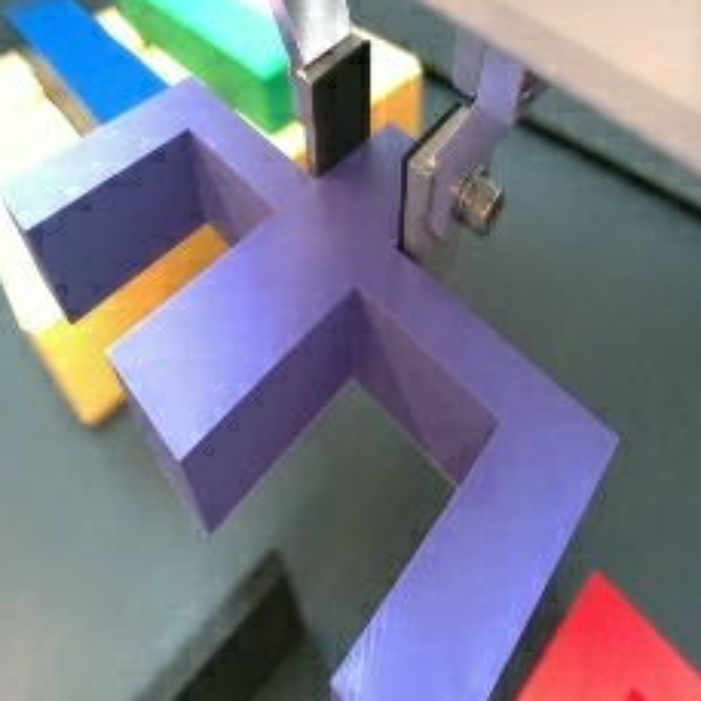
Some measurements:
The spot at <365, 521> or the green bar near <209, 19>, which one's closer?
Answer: spot at <365, 521>
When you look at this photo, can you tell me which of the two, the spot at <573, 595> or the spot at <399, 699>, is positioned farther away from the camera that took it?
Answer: spot at <573, 595>
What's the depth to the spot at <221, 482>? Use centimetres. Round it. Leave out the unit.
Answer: 12
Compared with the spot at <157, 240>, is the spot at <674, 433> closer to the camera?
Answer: No.
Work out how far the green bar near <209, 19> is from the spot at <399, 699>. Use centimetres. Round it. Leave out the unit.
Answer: 28
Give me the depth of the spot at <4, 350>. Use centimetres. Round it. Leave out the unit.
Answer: 26
